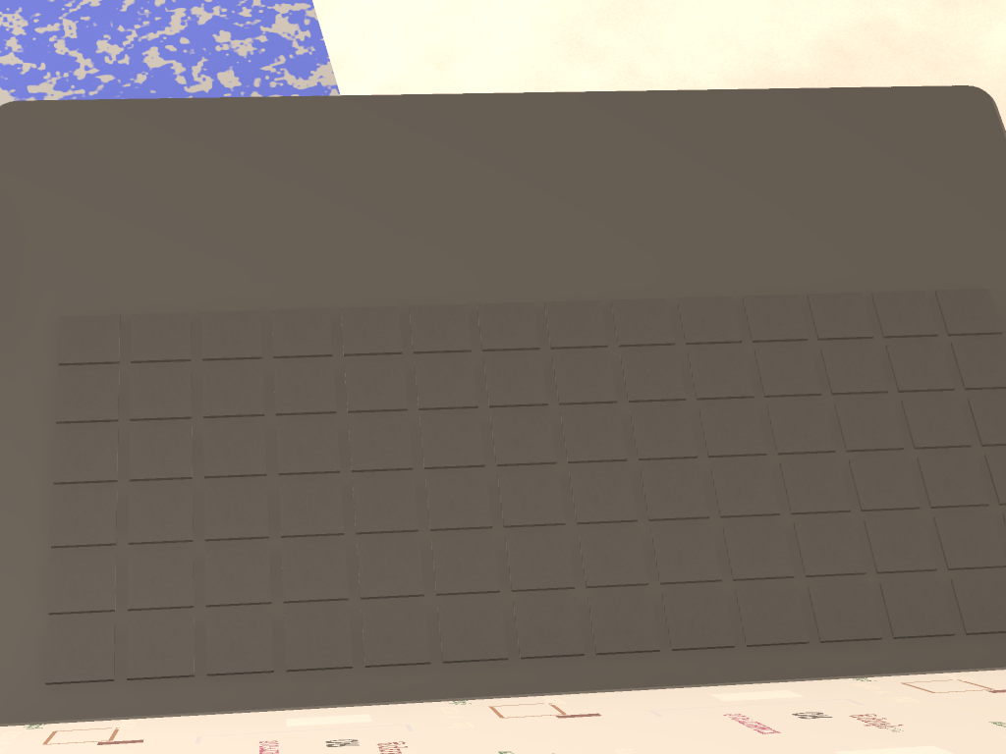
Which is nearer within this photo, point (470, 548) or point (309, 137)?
point (470, 548)

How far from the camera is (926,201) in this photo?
1.883 feet

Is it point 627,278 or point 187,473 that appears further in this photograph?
point 627,278

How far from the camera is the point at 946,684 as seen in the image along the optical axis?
0.444 m

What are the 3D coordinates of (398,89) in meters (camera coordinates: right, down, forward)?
(-0.033, -0.090, 0.602)

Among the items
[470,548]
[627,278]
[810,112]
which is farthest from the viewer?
[810,112]

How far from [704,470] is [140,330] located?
15.7 centimetres

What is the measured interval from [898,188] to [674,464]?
12.7 cm

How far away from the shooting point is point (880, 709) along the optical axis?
1.330 feet

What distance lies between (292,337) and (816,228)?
15.9cm

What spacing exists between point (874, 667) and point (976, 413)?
87 millimetres

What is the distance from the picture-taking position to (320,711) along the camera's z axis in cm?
44.4

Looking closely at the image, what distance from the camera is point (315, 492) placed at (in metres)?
0.494

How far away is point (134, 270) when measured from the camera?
1.751 ft

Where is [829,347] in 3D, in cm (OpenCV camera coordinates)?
(9.1, -0.8, 53.6)

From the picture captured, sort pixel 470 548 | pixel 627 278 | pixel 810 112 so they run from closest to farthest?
pixel 470 548
pixel 627 278
pixel 810 112

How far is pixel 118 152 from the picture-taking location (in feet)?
1.835

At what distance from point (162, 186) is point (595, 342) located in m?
0.134

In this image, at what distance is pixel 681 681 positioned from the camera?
1.545ft

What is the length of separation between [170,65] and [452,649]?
8.97 inches

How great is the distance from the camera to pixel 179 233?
0.543 m

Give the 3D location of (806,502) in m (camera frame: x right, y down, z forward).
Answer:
(0.080, 0.033, 0.505)
